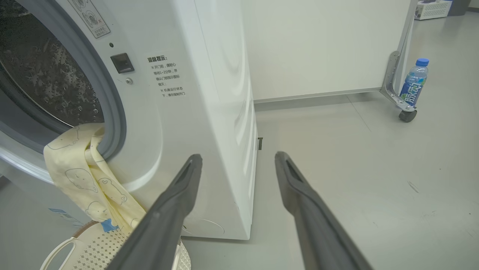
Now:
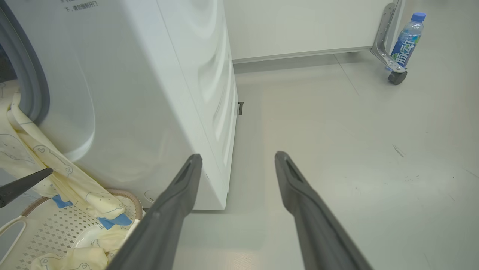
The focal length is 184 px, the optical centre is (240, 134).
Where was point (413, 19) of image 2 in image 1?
[417, 64]
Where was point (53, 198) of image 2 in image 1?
[102, 222]
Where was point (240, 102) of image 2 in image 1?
[259, 138]
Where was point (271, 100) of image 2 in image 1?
[288, 136]
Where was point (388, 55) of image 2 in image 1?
[397, 95]
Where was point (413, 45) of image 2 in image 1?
[420, 87]
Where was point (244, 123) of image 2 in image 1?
[264, 157]
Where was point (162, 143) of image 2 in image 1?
[206, 179]
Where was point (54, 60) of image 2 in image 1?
[138, 118]
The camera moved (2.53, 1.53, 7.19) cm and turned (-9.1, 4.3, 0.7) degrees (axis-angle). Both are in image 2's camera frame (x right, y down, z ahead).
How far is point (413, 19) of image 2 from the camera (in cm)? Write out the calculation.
In image 1: (417, 64)
Lens distortion: too large to triangulate
Estimated depth ≈ 61.4 cm
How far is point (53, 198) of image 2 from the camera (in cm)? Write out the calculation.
In image 1: (102, 222)
Lens distortion: too large to triangulate
Estimated depth ≈ 35.8 cm
